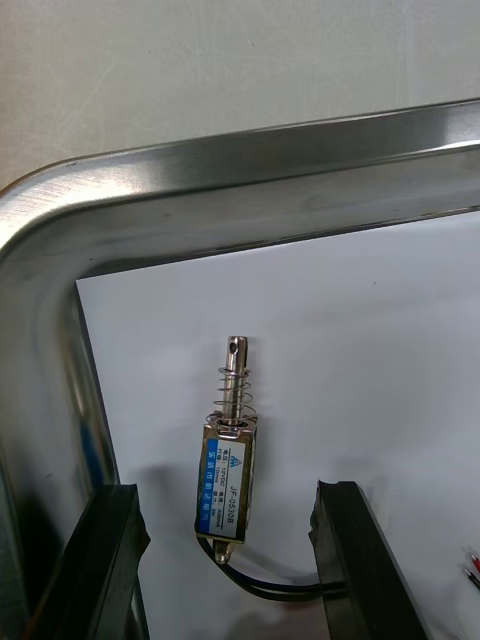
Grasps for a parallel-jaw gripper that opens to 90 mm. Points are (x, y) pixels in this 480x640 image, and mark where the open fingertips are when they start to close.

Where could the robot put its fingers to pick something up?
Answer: [[160, 449], [288, 456]]

